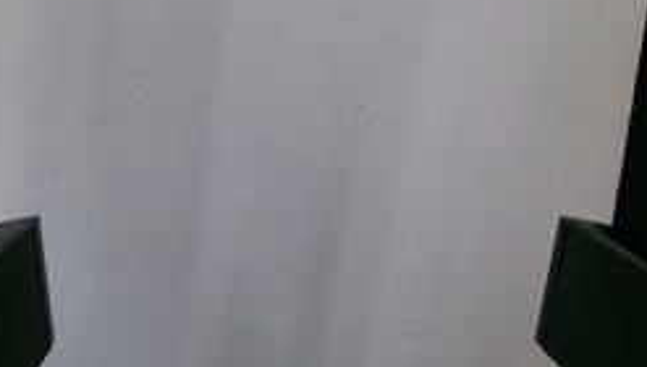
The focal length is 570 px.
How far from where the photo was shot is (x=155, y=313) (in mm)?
196

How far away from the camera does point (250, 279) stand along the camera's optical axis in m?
0.198

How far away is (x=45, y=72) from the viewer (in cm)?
18.9

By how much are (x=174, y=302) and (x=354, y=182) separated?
77 millimetres

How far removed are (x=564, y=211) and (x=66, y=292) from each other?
177 millimetres

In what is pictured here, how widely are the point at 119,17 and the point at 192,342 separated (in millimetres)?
117

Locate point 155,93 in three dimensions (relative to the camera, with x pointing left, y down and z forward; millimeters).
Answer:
(58, -31, 192)

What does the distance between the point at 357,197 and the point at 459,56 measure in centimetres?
5.7

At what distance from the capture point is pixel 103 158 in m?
0.192

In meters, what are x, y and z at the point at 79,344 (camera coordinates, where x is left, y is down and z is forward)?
(0.089, 0.059, 0.194)

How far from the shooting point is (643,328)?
0.084m

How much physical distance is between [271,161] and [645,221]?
0.693 ft

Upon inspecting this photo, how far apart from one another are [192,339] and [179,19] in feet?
0.368

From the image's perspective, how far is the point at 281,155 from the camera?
7.76 inches

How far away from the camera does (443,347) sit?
0.205 metres

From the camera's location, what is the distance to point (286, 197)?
0.198 meters

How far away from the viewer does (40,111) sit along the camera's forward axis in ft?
0.620

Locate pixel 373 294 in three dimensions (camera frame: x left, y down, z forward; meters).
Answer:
(-0.017, 0.039, 0.202)
